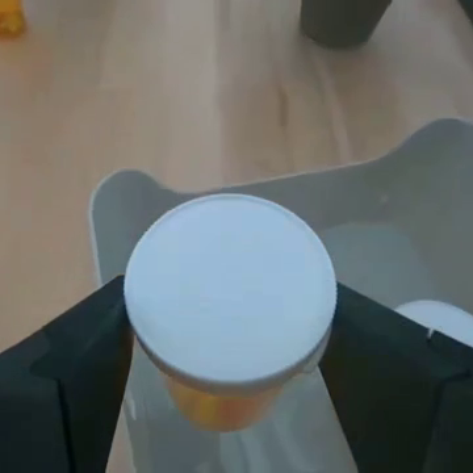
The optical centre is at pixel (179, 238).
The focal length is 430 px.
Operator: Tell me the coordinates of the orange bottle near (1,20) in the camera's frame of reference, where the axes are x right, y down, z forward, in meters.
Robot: [-0.146, -0.182, 0.354]
